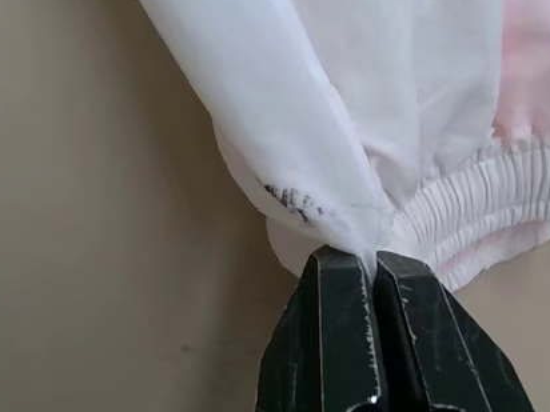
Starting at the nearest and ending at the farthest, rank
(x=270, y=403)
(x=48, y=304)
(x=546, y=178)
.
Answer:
(x=270, y=403)
(x=48, y=304)
(x=546, y=178)

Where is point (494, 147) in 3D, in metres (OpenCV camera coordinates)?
(0.058, -0.016, 0.133)

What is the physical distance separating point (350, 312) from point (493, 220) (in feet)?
0.279

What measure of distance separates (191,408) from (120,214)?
4.0cm

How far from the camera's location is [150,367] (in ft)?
0.322

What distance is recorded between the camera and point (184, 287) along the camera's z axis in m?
0.106

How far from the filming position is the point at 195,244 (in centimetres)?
10.9

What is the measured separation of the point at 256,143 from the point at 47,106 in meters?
0.041

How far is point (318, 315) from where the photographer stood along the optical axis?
2.64 inches

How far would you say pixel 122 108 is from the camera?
0.106 metres

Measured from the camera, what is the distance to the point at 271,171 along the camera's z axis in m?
0.084

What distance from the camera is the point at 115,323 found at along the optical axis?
0.097 metres

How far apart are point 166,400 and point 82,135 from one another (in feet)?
0.170

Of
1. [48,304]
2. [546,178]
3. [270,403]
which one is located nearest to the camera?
[270,403]

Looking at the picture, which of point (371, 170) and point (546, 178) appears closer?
point (371, 170)

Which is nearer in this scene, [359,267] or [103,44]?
[359,267]

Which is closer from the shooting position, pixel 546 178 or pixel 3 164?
pixel 3 164

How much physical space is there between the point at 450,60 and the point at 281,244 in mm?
57

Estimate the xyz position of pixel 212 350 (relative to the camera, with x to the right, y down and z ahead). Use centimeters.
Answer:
(-1.2, 2.9, 10.6)

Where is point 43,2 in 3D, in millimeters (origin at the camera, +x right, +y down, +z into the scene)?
(-43, -38, 103)

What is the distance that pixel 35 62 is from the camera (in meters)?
0.100

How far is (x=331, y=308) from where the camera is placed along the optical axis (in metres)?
0.068

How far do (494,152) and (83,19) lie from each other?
101 mm
